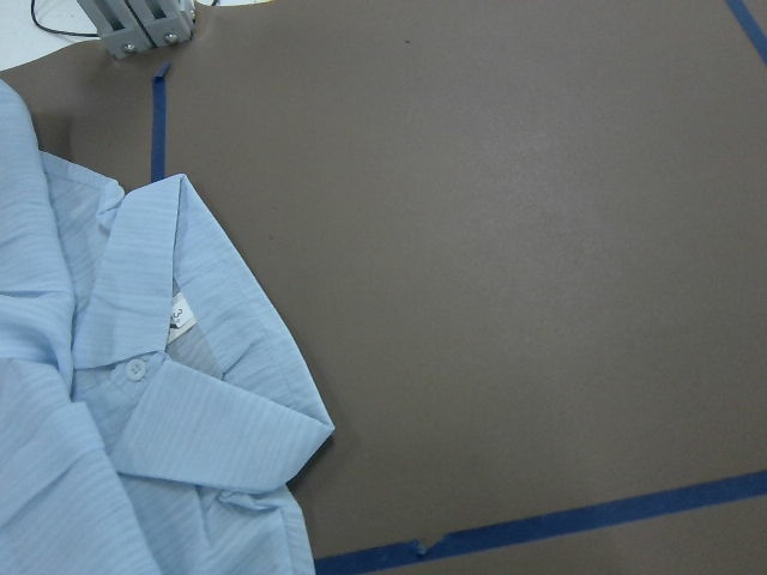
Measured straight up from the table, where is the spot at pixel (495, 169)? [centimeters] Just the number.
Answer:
0.0
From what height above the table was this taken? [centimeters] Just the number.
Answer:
28.2
